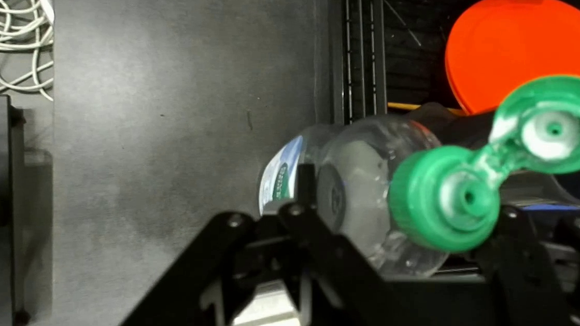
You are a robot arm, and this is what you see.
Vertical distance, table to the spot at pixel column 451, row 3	0.033 m
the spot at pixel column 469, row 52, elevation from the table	0.071 m
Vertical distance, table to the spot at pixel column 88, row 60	0.000 m
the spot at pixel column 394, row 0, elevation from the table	0.025 m
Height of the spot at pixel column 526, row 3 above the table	0.073 m
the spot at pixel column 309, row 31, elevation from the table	0.000 m
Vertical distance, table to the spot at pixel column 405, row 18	0.025 m
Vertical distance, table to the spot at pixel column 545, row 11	0.076 m
